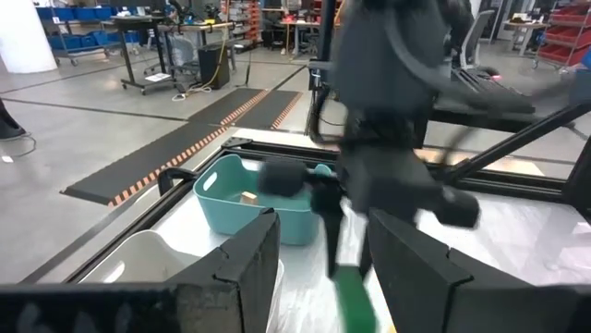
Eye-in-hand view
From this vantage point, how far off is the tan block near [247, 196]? 54.2 cm
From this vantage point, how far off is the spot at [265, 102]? 397.2 cm
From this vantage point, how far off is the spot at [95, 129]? 329.5 cm
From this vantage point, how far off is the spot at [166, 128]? 335.7 cm
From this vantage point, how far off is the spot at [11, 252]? 173.3 cm
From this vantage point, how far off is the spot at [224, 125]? 342.4 cm
